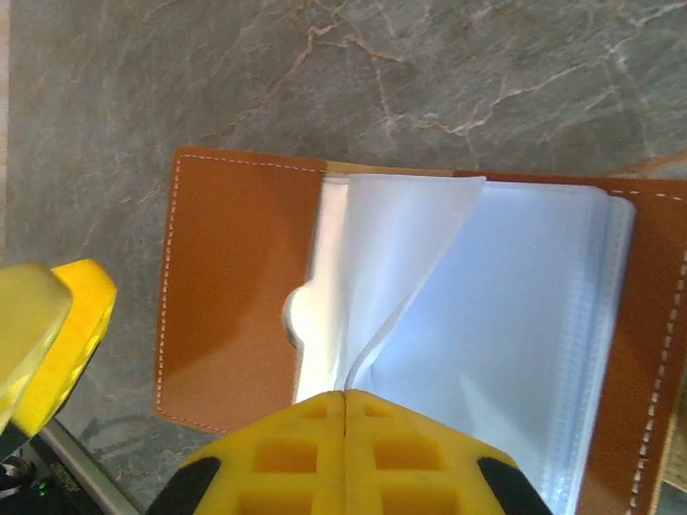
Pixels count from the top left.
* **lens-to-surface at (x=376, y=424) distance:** 7.4cm
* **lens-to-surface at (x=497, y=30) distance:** 11.3cm
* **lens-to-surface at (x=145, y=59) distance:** 24.1cm
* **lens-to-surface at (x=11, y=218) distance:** 42.6cm
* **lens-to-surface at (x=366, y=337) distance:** 12.3cm
